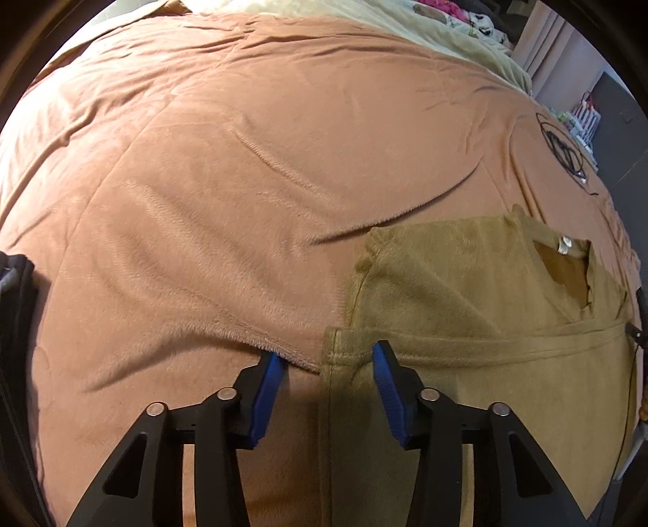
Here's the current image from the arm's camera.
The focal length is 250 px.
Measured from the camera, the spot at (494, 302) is 14 centimeters away.
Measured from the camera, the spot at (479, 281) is 14 centimeters away.
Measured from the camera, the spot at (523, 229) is 16 centimeters away.
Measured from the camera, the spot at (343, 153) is 18 centimeters away.
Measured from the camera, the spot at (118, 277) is 11 centimeters away.
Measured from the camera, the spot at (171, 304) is 11 centimeters away.
